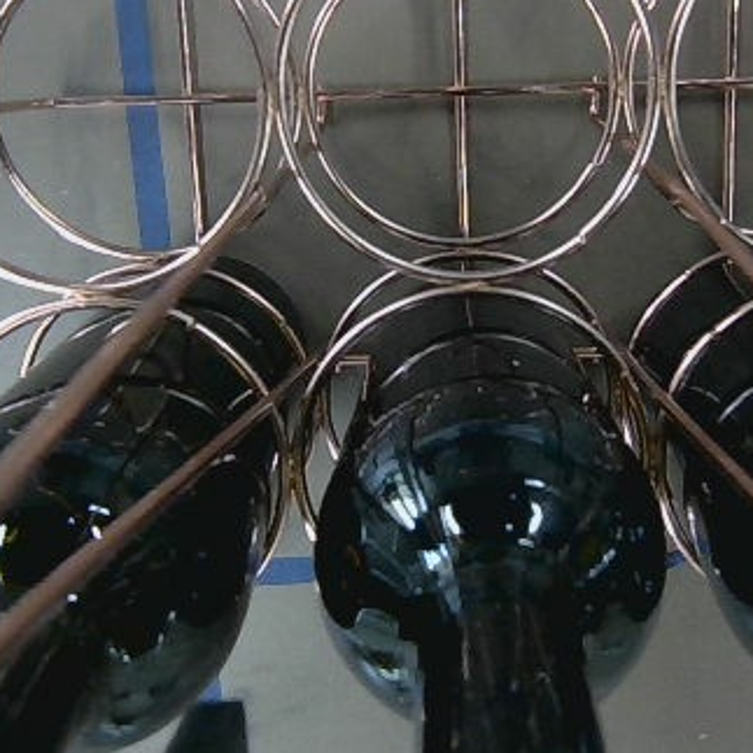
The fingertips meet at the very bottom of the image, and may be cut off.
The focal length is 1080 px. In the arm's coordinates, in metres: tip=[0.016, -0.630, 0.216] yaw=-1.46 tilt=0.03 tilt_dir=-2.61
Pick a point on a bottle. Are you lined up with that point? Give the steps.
Bottle: pixel (488, 544)
Spot straight below the gripper: (491, 408)
Error right in the picture ≈ -0.007 m
Error up in the picture ≈ 0.016 m, ignoring height (the point only appears below the landing spot because of the viewpoint)
Picture right, in the arm's axes = (cos(yaw), sin(yaw)) = (cos(-1.46), sin(-1.46)) = (0.111, -0.994)
Picture up, in the arm's axes = (-sin(yaw), cos(yaw)) = (0.994, 0.111)
Move = error right × picture right + error up × picture up = -0.007 × (0.111, -0.994) + 0.016 × (0.994, 0.111) = (0.015, 0.009) m
Target = tip + move = (0.016, -0.630) + (0.015, 0.009) = (0.031, -0.621) m
Length of the move = √(0.015² + 0.009²) = 0.017 m
Lined up (within 0.02 m)? 0.017 < 0.02, so yes
